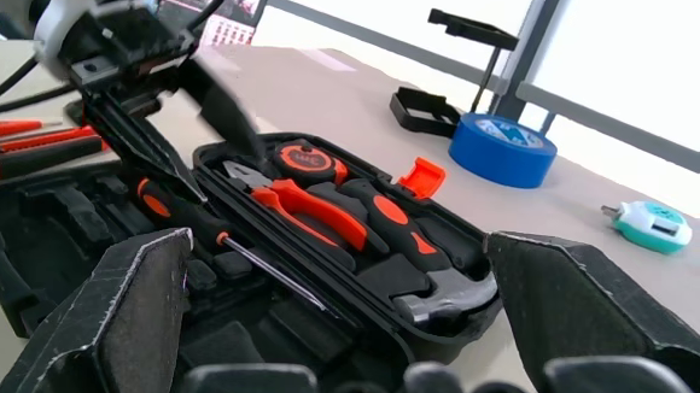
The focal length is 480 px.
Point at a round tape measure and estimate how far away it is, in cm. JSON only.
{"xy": [497, 148], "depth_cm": 52.9}
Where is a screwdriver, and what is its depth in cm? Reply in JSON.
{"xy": [210, 229], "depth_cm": 28.7}
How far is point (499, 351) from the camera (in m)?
0.291
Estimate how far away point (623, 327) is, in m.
0.062
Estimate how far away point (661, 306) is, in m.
0.063
